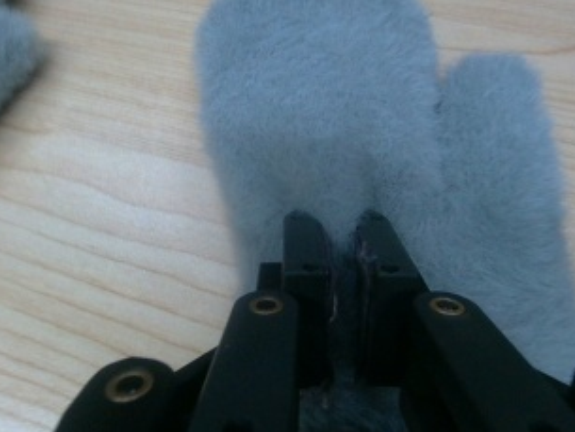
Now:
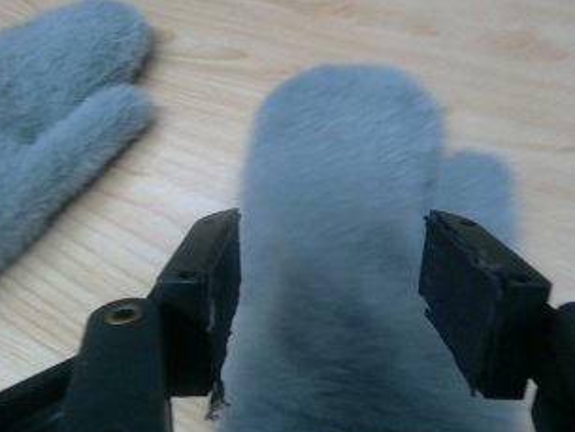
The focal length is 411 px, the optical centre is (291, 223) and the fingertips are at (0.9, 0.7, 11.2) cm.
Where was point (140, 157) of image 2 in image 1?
[35, 109]
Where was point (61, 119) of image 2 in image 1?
out of view
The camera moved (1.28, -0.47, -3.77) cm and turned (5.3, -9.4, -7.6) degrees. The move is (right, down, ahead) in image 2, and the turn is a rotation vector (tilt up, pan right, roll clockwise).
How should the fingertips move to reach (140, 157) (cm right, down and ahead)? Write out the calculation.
Same point in image 1: (35, 109)
Lens distortion: small
With the camera's turn undone = (35, 109) rotated by (-5.3, 9.4, 7.6) degrees = (138, 131)
Parallax in y = 131 - 157 = -26 px
Pixels from centre = 131 - 223 = -92 px
Depth = (focal length × move down - pixels from centre × move ahead) / parallax = (411 × (-0.47) - (-92) × (-3.77)) / (-26) = (-193.17 - 346.84) / (-26) = -540.01 / (-26) = 20.8 cm
Right of the camera = (x - centre x) × depth / focal length = (140 - 291) × 20.8 / 411 = -7.6 cm
Down from the camera = (y - centre y) × depth / focal length = (157 - 223) × 20.8 / 411 = -3.3 cm
Offset = (right, down, depth) - fingertips = (-7.6, -3.3, 20.8) - (0.9, 0.7, 11.2) = (-8.5, -4.0, 9.6) cm
Would the fingertips close on that exact spot? no
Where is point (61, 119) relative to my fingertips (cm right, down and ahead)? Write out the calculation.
Same point in image 1: out of view, so can't triangulate
Depth by eye ≈ 19.0 cm
Right of the camera = (x - centre x) × depth / focal length = (61 - 291) × 19.0 / 411 = -10.6 cm
Down from the camera = (y - centre y) × depth / focal length = (119 - 223) × 19.0 / 411 = -4.8 cm
Offset = (right, down, depth) - fingertips = (-10.6, -4.8, 19.0) - (0.9, 0.7, 11.2) = (-11.5, -5.5, 7.8) cm
Would the fingertips close on that exact spot? no
